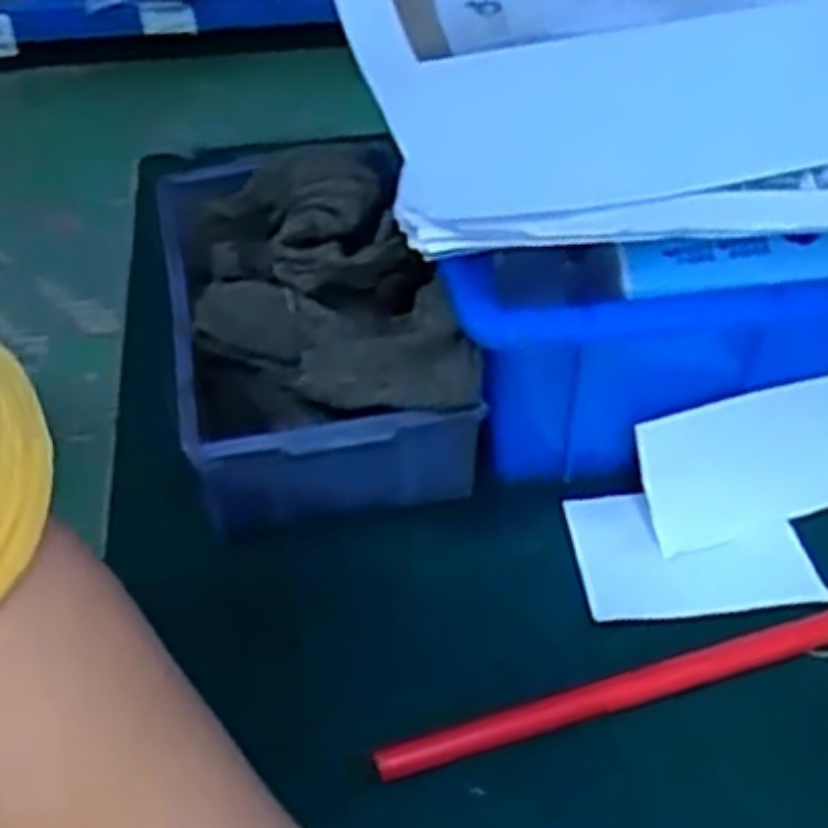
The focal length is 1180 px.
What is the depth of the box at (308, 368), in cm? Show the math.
Opposite edges: (298, 146), (354, 510)
Physical span ≈ 13.0 cm
Apparent span = √((354 − 298)² + (510 − 146)²) = 368 px
Depth = focal length × physical span / apparent span = 1180 × 13.0 / 368 = 41.7 cm
